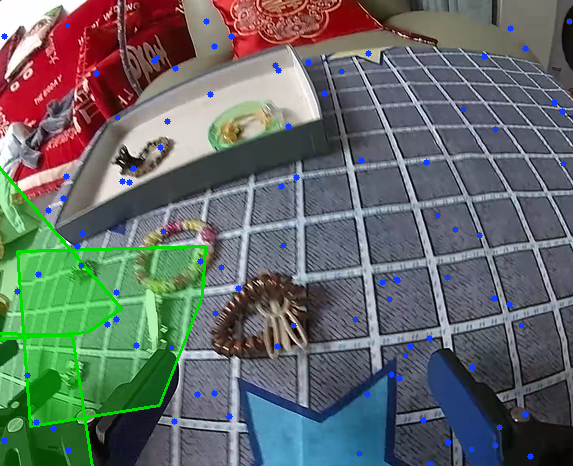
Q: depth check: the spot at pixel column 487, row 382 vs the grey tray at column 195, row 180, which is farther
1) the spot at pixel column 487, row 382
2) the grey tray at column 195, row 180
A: 2) the grey tray at column 195, row 180
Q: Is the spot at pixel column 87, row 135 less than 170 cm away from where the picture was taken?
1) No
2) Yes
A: 2) Yes
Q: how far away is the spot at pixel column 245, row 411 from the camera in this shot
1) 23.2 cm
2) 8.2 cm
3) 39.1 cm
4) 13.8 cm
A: 4) 13.8 cm
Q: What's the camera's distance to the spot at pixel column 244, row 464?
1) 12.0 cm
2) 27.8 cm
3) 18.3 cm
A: 1) 12.0 cm
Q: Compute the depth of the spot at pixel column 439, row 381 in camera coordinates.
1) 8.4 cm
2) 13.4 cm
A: 1) 8.4 cm
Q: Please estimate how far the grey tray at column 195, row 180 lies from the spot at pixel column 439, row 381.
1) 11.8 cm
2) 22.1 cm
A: 2) 22.1 cm
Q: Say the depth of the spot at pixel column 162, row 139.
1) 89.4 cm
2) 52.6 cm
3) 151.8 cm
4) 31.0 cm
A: 4) 31.0 cm
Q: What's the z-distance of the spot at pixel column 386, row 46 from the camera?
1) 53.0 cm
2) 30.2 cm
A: 1) 53.0 cm
